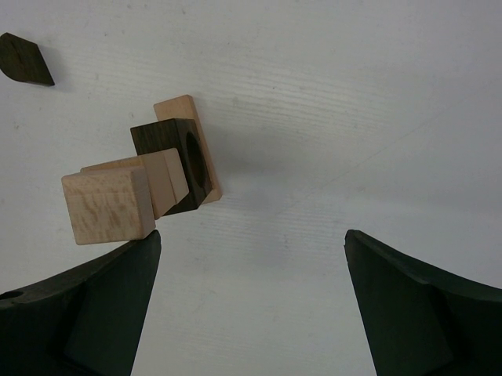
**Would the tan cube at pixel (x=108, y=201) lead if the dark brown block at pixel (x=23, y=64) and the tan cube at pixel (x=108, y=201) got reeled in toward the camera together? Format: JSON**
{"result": "yes"}

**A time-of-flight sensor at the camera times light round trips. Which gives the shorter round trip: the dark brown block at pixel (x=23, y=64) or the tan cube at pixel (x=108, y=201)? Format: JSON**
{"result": "the tan cube"}

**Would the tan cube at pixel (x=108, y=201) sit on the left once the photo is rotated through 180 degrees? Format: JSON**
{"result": "no"}

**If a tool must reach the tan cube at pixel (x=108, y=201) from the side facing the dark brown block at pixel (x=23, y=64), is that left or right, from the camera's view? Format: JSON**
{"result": "left"}

